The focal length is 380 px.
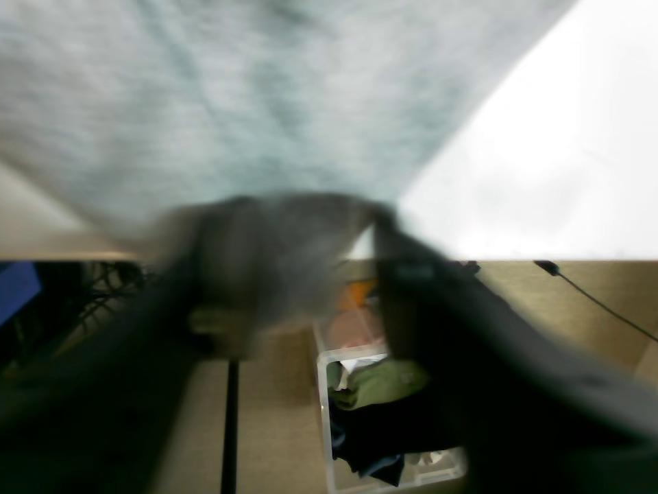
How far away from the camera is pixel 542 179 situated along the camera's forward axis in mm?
125

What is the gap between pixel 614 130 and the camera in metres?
0.122

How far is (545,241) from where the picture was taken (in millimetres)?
136

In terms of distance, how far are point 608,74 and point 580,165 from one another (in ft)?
0.089

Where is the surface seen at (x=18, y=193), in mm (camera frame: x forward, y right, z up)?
(94, -81, 14)

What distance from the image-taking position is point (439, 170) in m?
0.115

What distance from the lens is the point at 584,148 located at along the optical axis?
0.402ft

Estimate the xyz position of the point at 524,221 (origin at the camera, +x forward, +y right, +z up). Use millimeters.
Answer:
(131, 66, 9)

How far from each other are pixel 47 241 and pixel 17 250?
0.013m

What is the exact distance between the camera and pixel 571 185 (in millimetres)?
128

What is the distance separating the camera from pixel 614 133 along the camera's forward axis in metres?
0.122

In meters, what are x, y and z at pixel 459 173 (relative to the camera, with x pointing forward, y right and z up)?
(0.118, 0.040, 0.023)

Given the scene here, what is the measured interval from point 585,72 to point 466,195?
0.155 feet

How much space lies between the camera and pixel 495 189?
12.3cm

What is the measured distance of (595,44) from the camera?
108 millimetres
